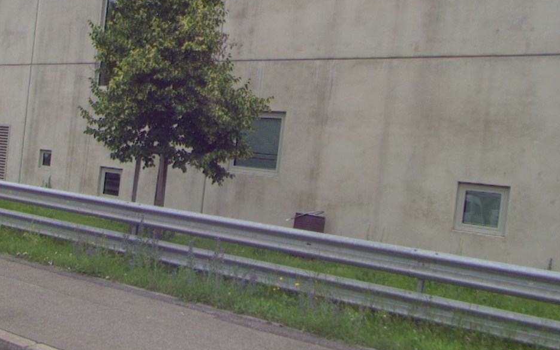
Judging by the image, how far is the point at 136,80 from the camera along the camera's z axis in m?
9.02

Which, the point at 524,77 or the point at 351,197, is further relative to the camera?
the point at 351,197

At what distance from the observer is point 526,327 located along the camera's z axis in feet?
20.7

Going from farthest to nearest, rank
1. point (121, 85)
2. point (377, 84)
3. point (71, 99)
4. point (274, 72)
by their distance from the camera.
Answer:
point (71, 99) > point (274, 72) > point (377, 84) > point (121, 85)

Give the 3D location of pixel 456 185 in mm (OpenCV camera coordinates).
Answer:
(2981, 180, 10822)

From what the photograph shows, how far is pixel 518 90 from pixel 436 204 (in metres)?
2.21

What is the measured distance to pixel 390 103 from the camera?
11416mm

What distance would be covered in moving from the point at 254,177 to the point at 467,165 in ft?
13.7

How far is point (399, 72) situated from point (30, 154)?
34.2 feet

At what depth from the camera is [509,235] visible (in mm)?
10426

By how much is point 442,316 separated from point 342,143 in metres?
5.61

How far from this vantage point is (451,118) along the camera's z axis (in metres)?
10.9

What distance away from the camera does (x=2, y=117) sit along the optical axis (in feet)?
55.0

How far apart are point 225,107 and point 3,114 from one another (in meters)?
10.1

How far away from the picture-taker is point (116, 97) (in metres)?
9.62

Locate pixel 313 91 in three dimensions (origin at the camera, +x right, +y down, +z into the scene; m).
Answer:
(0.65, -1.61, 12.15)

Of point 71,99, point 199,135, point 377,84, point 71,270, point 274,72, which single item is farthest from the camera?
point 71,99

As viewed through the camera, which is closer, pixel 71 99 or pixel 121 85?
pixel 121 85

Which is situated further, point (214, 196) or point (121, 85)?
point (214, 196)

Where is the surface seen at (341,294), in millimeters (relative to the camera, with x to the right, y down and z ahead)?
(688, 1331, 7025)

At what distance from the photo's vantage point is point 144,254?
7.75 m

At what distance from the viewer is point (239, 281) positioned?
728cm

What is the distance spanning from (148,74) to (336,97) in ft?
13.6
